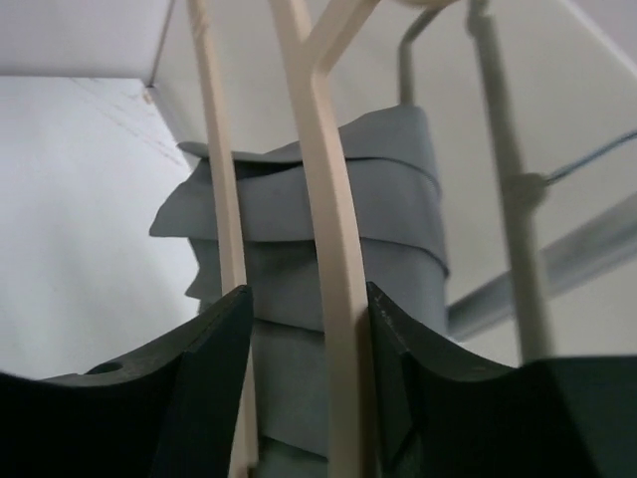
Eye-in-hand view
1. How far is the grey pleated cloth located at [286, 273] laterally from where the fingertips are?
1.2 cm to the left
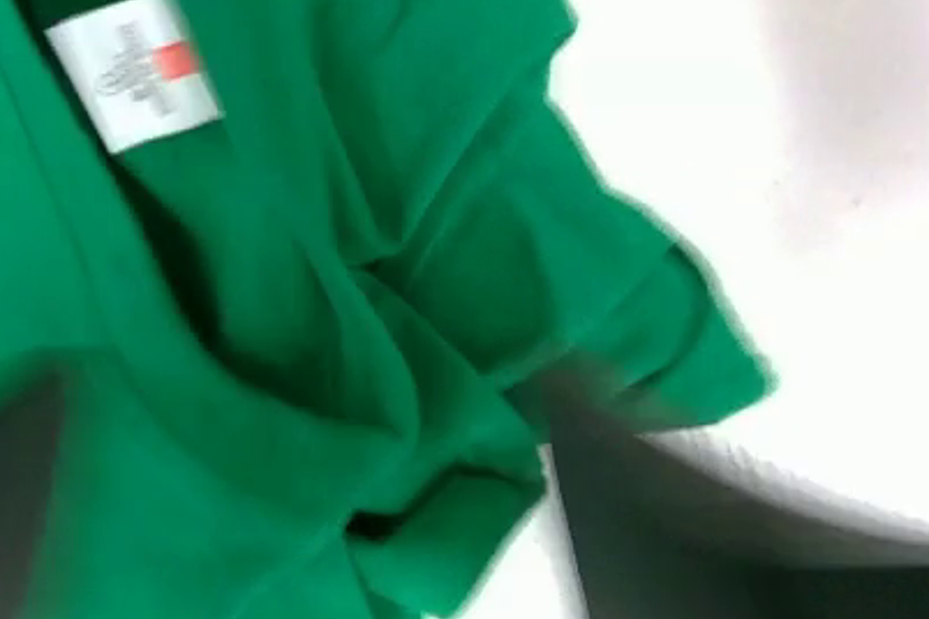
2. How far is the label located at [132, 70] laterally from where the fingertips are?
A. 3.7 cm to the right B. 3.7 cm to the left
B
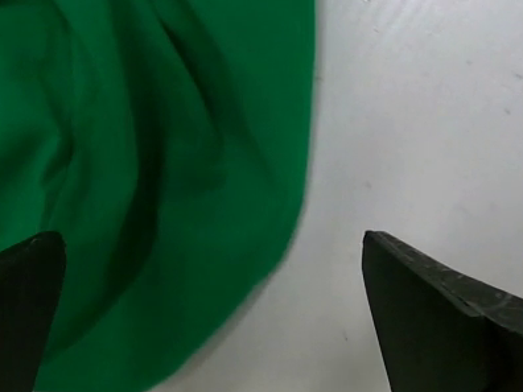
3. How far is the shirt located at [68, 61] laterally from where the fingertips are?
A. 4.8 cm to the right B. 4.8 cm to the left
B
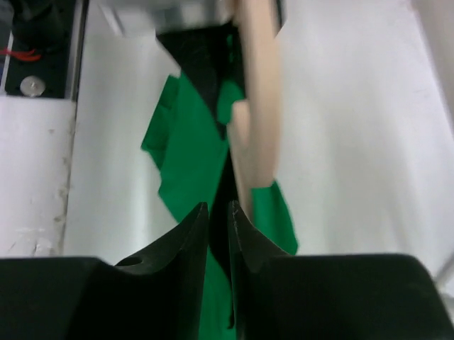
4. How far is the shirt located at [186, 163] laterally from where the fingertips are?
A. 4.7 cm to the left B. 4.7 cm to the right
A
